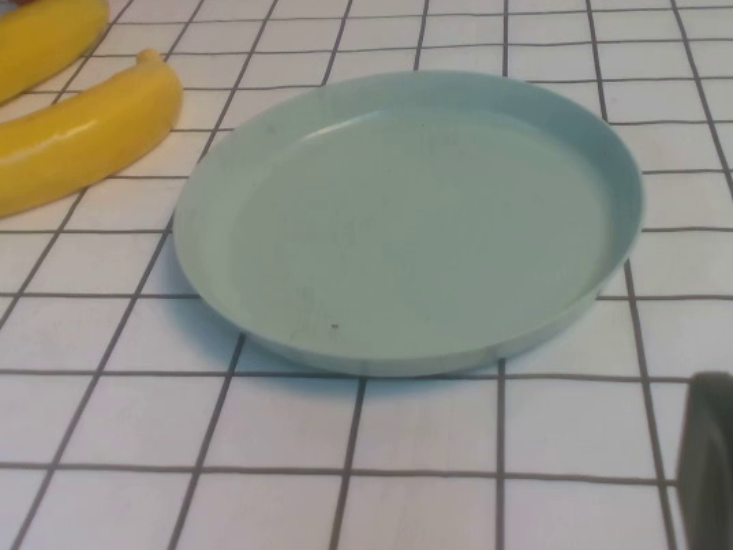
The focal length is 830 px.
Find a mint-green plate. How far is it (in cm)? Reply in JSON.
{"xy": [396, 224], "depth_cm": 36.8}
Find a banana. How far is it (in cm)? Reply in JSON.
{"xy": [64, 148], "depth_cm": 38.7}
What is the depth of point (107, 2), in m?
0.578
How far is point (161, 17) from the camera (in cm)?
55.5
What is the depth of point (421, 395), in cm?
30.1
